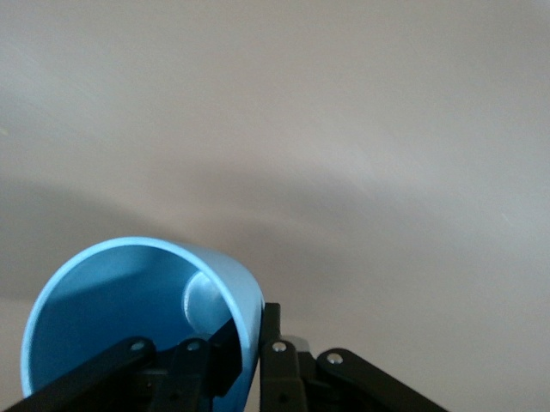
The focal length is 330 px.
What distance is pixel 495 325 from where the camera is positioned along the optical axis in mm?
351

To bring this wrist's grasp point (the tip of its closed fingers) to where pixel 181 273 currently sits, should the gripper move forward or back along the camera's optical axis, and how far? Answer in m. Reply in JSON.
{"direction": "forward", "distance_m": 0.045}

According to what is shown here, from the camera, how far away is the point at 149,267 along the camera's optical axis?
0.581 feet

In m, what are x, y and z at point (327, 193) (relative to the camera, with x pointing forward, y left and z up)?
(0.270, -0.041, 0.013)

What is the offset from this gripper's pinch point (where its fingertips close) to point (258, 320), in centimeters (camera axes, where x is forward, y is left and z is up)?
(-2.7, -0.2, 1.6)

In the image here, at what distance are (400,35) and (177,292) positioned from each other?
25.4 centimetres

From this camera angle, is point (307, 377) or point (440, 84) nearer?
point (307, 377)

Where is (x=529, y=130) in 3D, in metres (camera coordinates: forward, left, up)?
(0.315, -0.240, 0.075)

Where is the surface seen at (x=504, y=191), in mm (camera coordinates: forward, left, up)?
(320, -220, 17)

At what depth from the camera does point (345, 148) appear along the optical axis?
0.875 ft

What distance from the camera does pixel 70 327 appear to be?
0.133 meters

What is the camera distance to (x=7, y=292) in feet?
0.724

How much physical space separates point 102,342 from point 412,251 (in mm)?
255

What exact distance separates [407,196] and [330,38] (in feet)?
0.475

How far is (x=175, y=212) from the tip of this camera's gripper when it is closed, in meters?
0.116

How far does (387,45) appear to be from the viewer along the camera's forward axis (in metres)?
0.260

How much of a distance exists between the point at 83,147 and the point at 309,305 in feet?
0.687

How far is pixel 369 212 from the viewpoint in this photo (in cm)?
28.4

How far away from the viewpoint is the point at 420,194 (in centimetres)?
29.4

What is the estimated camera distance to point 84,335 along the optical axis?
0.140 meters

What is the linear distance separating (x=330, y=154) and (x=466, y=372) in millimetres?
283

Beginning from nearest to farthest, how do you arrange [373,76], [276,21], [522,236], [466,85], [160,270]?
[160,270] → [276,21] → [373,76] → [466,85] → [522,236]

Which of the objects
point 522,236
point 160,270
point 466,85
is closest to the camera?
point 160,270

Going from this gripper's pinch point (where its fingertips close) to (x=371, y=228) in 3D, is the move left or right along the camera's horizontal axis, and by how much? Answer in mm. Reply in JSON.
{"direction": "right", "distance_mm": 91}

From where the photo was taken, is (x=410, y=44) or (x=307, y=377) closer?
(x=307, y=377)

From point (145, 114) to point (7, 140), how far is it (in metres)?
0.084

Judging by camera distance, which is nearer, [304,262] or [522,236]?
[304,262]
